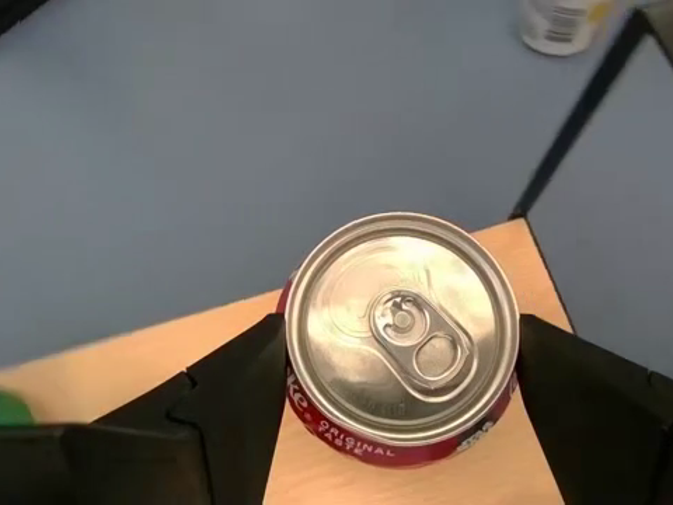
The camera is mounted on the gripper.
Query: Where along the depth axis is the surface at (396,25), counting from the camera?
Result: 34.4 centimetres
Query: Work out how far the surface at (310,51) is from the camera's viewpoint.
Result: 34.7 centimetres
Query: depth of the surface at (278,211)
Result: 30.6 centimetres
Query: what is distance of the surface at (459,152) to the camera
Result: 30.4 centimetres
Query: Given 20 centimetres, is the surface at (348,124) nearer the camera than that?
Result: no
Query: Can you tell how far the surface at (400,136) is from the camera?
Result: 31.4 centimetres
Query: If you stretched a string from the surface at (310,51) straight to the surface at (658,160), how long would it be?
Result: 25.5 centimetres
